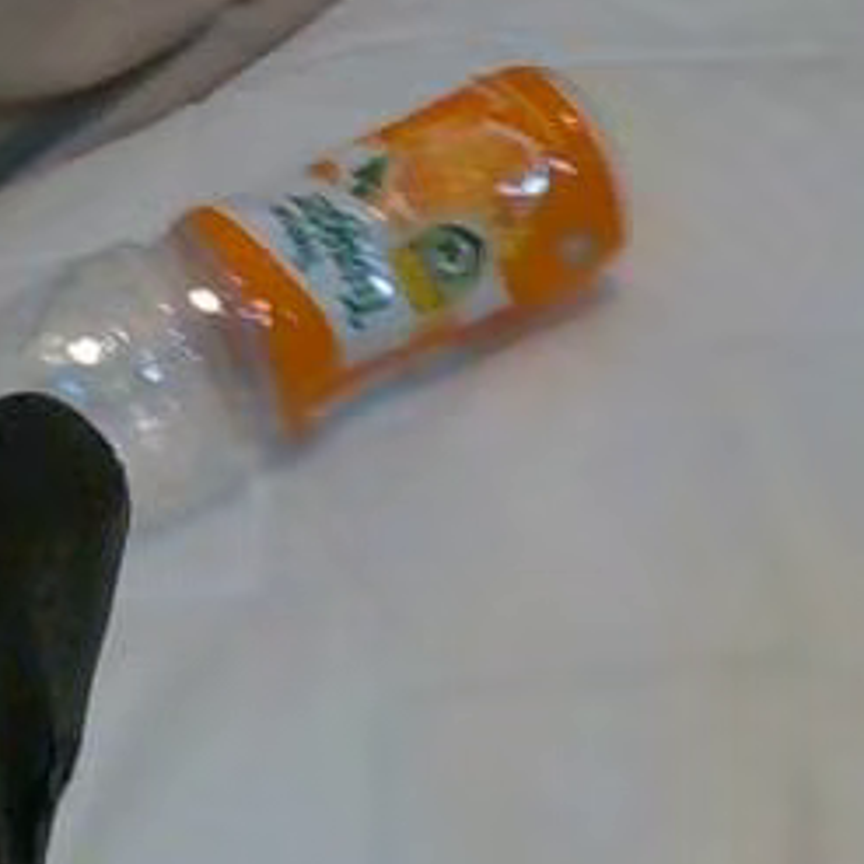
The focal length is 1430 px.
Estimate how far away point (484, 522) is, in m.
0.30
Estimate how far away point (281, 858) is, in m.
0.25
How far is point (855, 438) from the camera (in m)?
0.32
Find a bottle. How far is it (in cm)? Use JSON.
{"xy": [211, 341], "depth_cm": 31.3}
